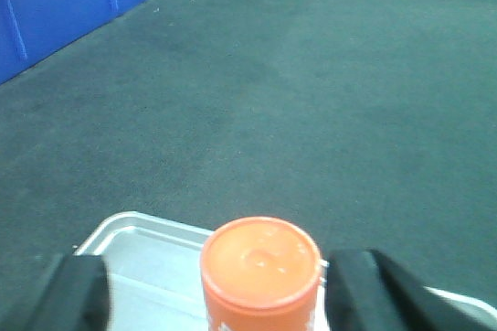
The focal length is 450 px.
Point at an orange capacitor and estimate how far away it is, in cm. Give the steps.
Pixel: (260, 261)
Edges: (206, 304), (314, 304)
Span in pixels = 314 - 206 = 108 px
Real span ~ 3.9 cm
Depth = focal length * real span / span in pixels = 450 * 3.9 / 108 = 16.2 cm
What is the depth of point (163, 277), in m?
0.27
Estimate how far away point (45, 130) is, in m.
0.42
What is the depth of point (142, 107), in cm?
44.2
